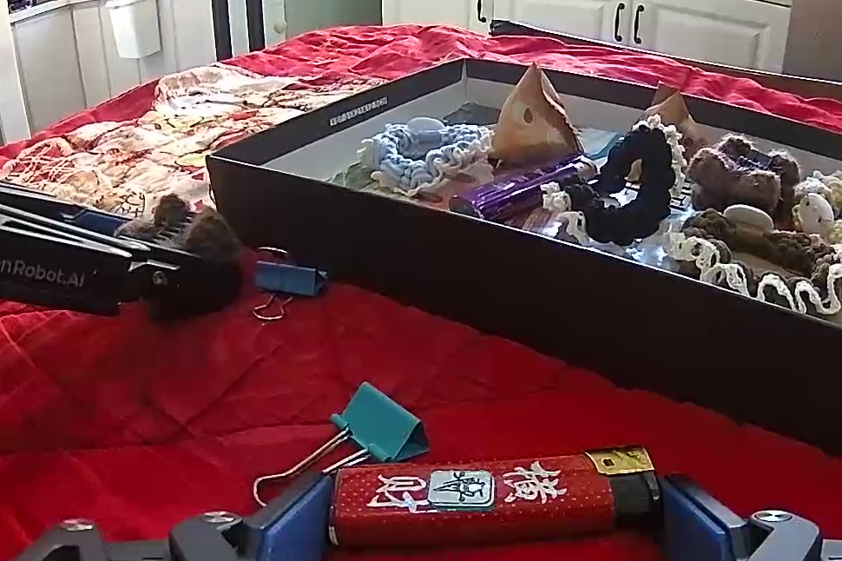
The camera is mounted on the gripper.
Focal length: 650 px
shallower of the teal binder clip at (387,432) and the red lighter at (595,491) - The red lighter.
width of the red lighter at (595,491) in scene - 19 mm.
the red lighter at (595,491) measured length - 73 mm.
